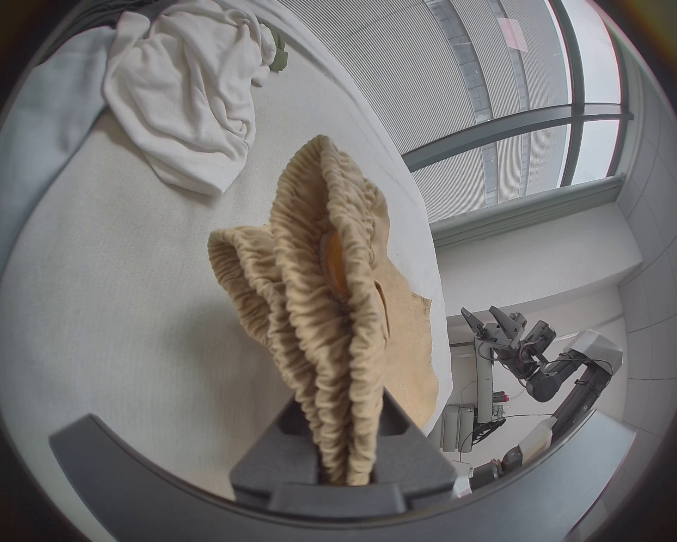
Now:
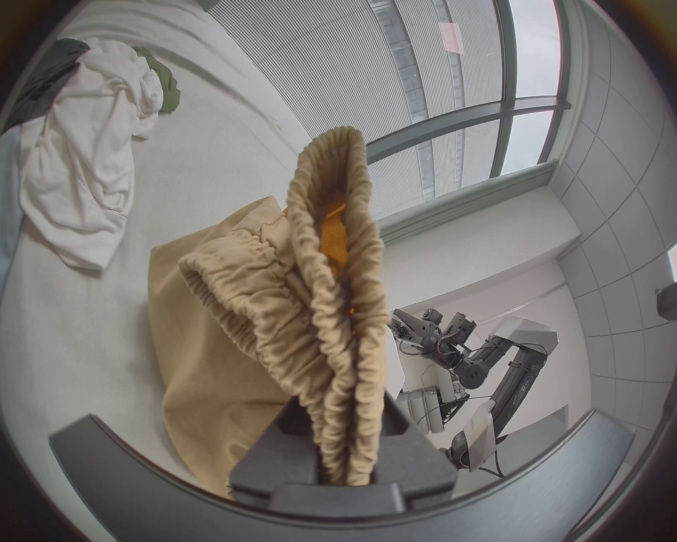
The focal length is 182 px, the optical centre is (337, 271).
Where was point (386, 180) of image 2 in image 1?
[450, 181]
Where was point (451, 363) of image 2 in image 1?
[525, 373]
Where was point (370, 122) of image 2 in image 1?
[434, 119]
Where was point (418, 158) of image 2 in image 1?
[482, 160]
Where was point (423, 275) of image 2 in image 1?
[479, 285]
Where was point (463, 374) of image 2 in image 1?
[537, 385]
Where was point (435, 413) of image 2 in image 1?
[466, 433]
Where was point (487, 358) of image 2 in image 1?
[561, 371]
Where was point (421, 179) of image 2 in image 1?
[486, 182]
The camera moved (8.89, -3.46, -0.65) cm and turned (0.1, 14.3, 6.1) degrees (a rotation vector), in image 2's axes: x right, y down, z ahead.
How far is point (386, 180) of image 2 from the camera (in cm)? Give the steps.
Match in image 1: (450, 181)
Lens distortion: too large to triangulate
Depth: about 142.8 cm
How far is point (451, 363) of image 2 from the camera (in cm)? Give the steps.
Match in image 1: (525, 373)
Lens distortion: too large to triangulate
Depth: about 32.8 cm
